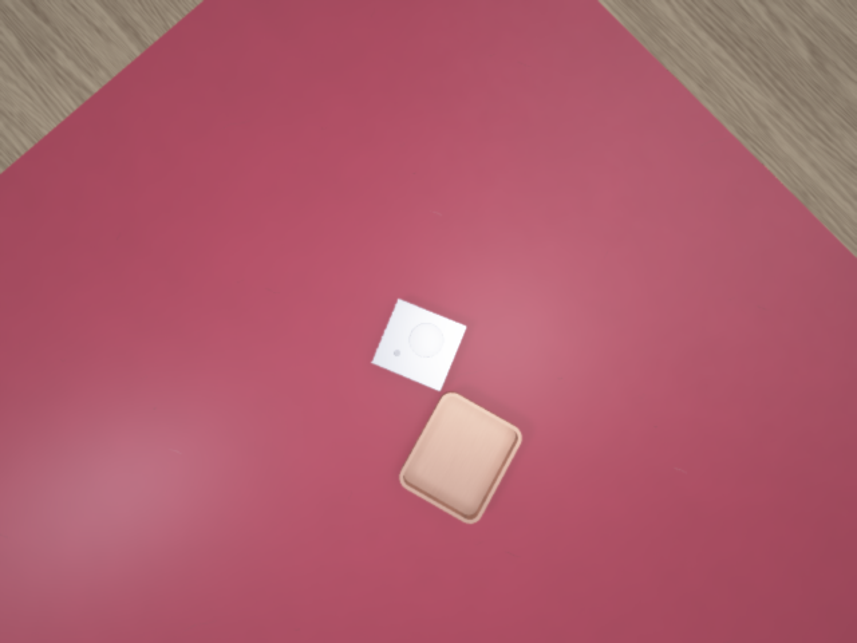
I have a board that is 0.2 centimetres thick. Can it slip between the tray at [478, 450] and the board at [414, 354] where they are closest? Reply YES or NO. YES.
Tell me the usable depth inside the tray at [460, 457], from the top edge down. Roughly 0.9 centimetres.
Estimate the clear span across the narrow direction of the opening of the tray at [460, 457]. Roughly 6.7 centimetres.
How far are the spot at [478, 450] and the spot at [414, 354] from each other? Roughly 9.6 centimetres.
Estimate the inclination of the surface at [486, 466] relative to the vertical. Roughly 90°.
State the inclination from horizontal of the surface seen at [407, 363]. Roughly 0°.
